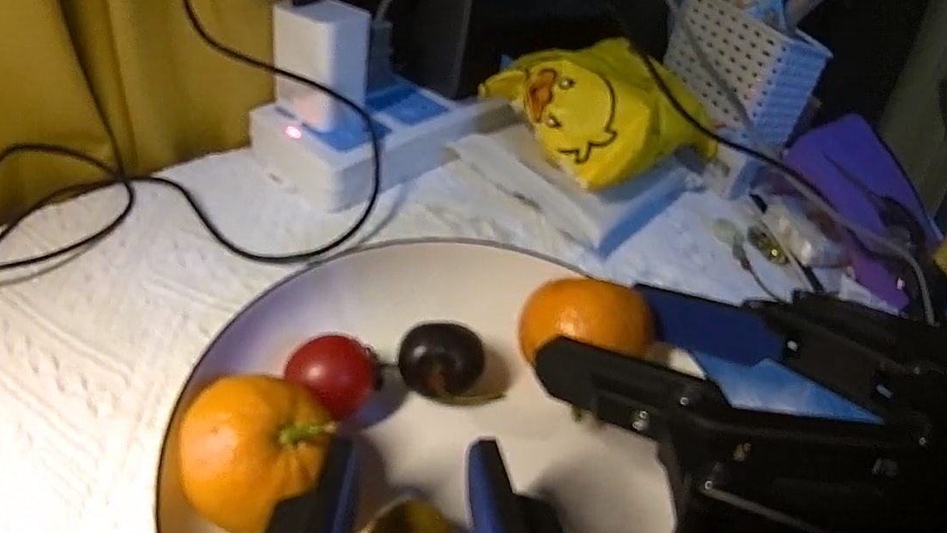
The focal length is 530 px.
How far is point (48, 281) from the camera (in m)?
0.194
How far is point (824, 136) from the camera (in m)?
0.317
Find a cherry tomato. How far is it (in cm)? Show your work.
Pixel: (330, 371)
Edge pixels: (302, 344), (370, 399)
Size in pixels = sqrt((370 - 302)^2 + (399 - 344)^2) = 87 px
Real size ≈ 2.6 cm
Depth = focal length * real size / size in pixels = 530 * 2.6 / 87 = 15.8 cm
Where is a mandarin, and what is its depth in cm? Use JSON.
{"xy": [586, 319], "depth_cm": 15.0}
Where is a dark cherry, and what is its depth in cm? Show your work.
Pixel: (438, 355)
Edge pixels: (397, 361), (486, 361)
Size in pixels = 486 - 397 = 89 px
Real size ≈ 2.8 cm
Depth = focal length * real size / size in pixels = 530 * 2.8 / 89 = 16.7 cm
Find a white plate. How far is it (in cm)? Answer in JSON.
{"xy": [430, 295], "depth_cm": 19.0}
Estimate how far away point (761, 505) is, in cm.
7.3
